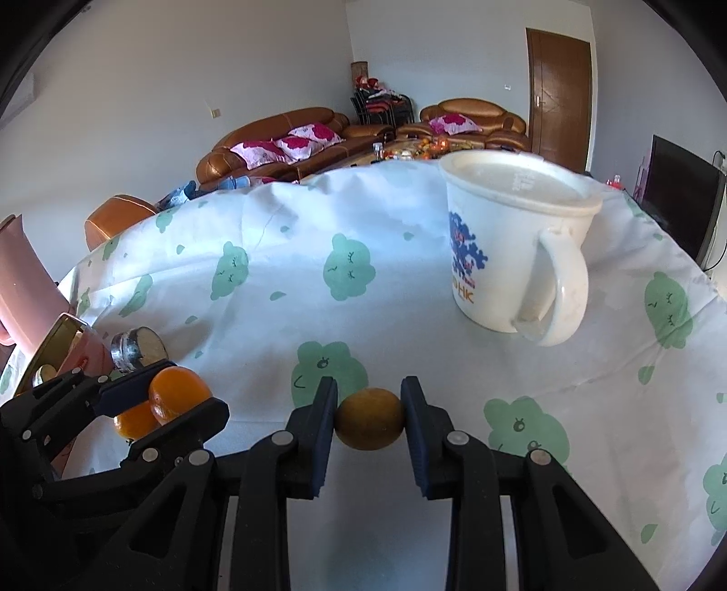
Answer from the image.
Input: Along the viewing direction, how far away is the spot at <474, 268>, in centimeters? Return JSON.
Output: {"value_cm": 14.8}
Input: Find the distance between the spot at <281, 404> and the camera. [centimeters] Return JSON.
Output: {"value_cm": 15.0}
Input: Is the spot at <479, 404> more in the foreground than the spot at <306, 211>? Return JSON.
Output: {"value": true}
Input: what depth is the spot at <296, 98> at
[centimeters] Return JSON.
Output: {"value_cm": 259.2}
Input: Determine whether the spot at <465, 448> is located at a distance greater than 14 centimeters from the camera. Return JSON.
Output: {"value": false}
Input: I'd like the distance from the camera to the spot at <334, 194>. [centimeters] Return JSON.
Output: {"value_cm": 24.4}
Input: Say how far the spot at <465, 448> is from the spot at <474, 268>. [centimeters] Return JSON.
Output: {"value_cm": 10.5}
